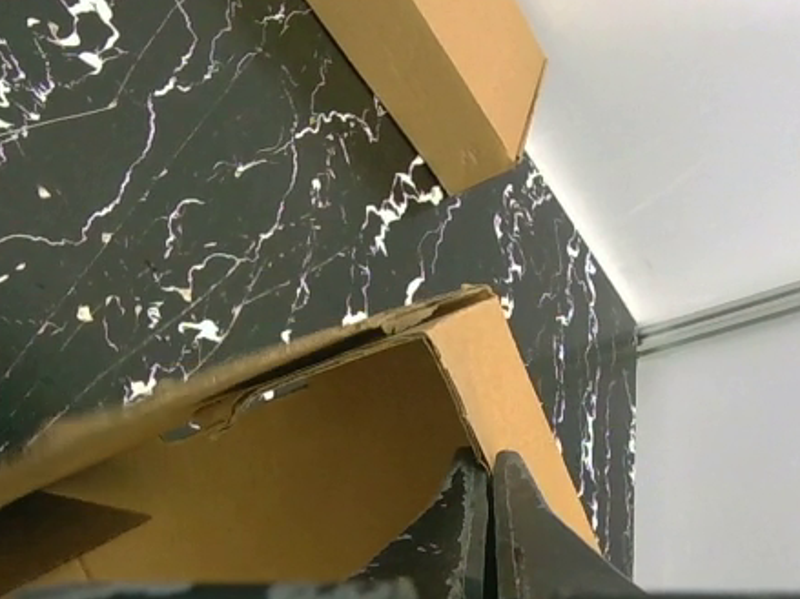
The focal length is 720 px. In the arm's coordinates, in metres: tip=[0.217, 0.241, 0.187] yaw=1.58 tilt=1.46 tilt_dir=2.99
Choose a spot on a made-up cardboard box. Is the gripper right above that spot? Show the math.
Made-up cardboard box: pixel (414, 2)
Where the gripper would land: (62, 581)
Error right in the image ≈ 0.082 m
Error up in the image ≈ 0.360 m
Image right, in the arm's axes = (cos(yaw), sin(yaw)) = (cos(1.58), sin(1.58)) = (-0.009, 1.000)
Image up, in the arm's axes = (-sin(yaw), cos(yaw)) = (-1.000, -0.009)
Move = error right * image right + error up * image up = 0.082 * (-0.009, 1.000) + 0.360 * (-1.000, -0.009) = (-0.361, 0.079) m
Goal = tip + move = (0.217, 0.241) + (-0.361, 0.079) = (-0.144, 0.320) m
Distance to move = sqrt((-0.361)^2 + 0.079^2) = 0.370 m
Lined up (within 0.02 m)? 0.370 >= 0.02, so no
